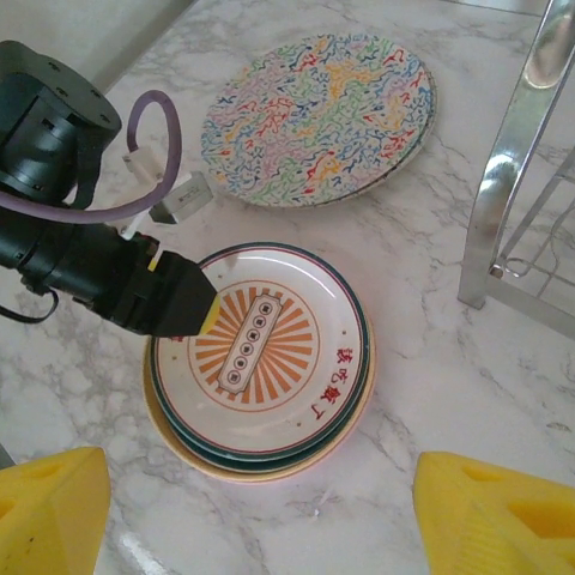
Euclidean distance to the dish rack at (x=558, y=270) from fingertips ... 380 mm
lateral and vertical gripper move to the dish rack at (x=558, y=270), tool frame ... right by 240 mm, then down by 71 mm
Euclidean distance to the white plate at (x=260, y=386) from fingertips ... 297 mm
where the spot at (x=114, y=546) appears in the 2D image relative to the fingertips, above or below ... below
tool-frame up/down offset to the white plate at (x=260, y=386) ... down by 160 mm
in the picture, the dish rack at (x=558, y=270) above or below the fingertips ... above
